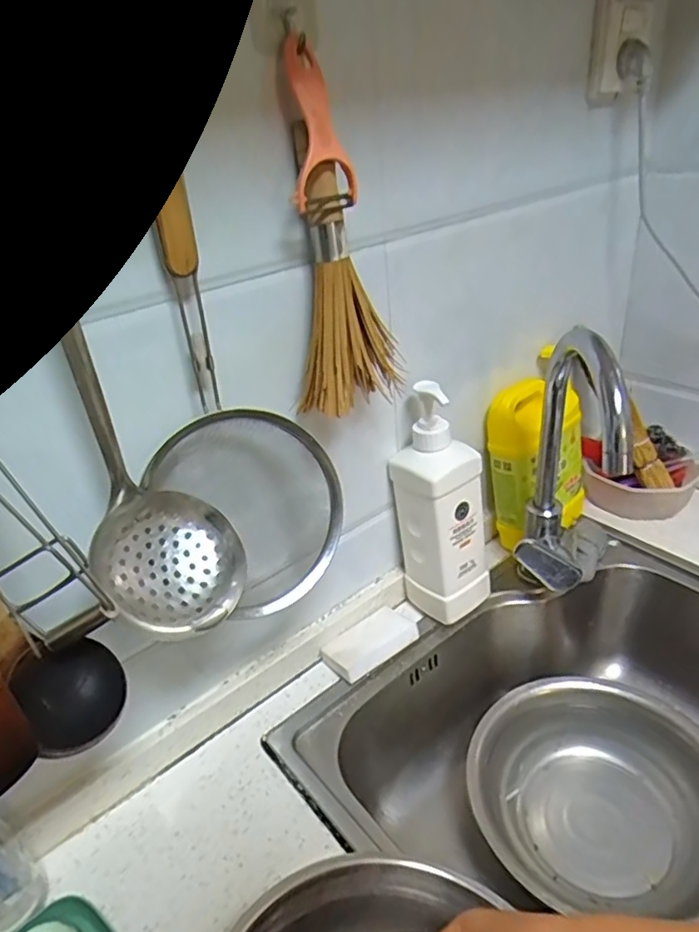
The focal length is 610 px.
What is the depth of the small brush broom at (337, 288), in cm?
50.2
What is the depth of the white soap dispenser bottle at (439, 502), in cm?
69.9
